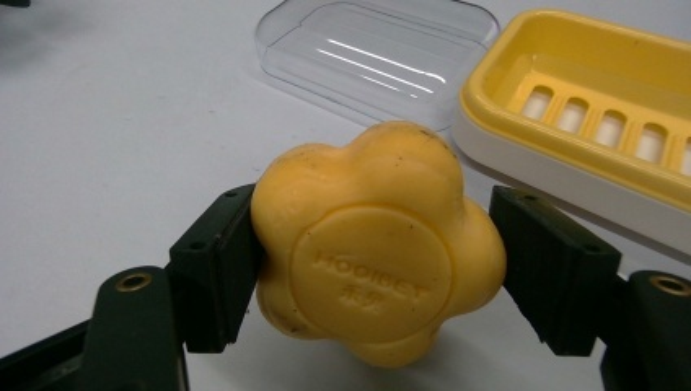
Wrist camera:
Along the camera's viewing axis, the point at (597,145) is 13 centimetres out.
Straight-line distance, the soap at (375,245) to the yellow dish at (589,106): 16 centimetres.
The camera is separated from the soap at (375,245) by 7 centimetres.
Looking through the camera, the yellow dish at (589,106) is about 18 centimetres away.
